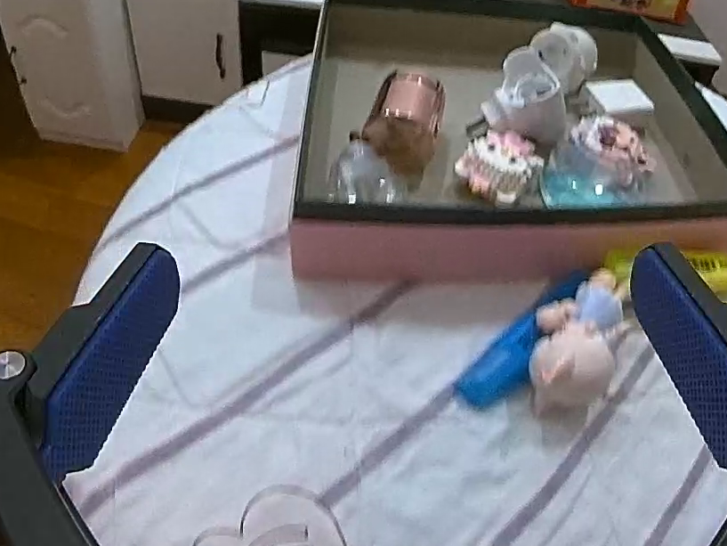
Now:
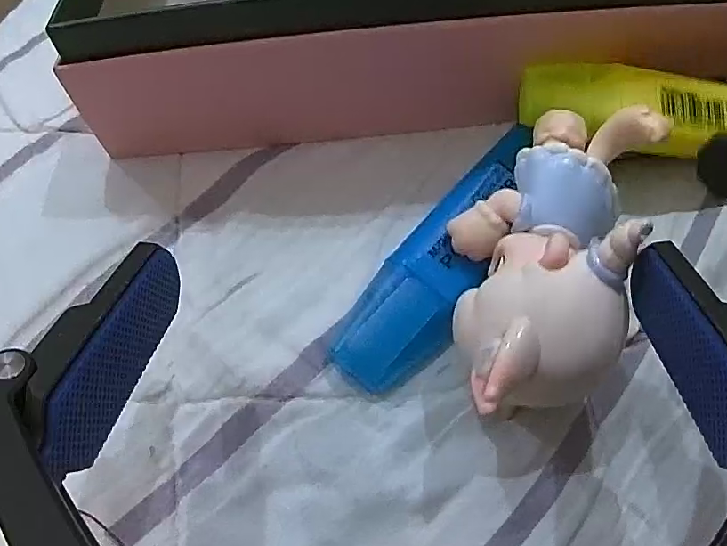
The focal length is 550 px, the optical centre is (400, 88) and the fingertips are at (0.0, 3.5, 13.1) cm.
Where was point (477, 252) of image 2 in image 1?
[549, 327]
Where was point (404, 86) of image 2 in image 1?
[495, 258]
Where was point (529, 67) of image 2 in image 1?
[569, 254]
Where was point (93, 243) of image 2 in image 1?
[295, 331]
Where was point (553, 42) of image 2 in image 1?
[584, 242]
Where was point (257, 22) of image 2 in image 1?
[408, 216]
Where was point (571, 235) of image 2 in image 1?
[599, 324]
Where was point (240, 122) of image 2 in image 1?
[394, 267]
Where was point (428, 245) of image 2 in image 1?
[511, 343]
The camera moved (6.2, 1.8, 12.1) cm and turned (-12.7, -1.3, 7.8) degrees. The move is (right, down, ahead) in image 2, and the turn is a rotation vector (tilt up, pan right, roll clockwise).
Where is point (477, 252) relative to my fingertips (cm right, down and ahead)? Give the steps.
In image 1: (549, 327)
Lens distortion: too large to triangulate
Depth by eye ≈ 12.7 cm
Right of the camera = (x - centre x) · depth / focal length = (477 - 400) · 12.7 / 550 = 1.8 cm
Down from the camera = (y - centre y) · depth / focal length = (252 - 88) · 12.7 / 550 = 3.8 cm
Offset = (right, down, depth) - fingertips = (1.8, 3.8, 12.7) - (0.0, 3.5, 13.1) = (1.8, 0.3, -0.4) cm
Is that point where the fingertips would close? yes
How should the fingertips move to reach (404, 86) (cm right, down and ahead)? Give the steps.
In image 1: (495, 258)
Lens distortion: too large to triangulate
Depth by eye ≈ 16.2 cm
Right of the camera = (x - centre x) · depth / focal length = (404 - 400) · 16.2 / 550 = 0.1 cm
Down from the camera = (y - centre y) · depth / focal length = (86 - 88) · 16.2 / 550 = -0.1 cm
Offset = (right, down, depth) - fingertips = (0.1, -0.1, 16.2) - (0.0, 3.5, 13.1) = (0.1, -3.6, 3.1) cm
Is that point where the fingertips would close? no
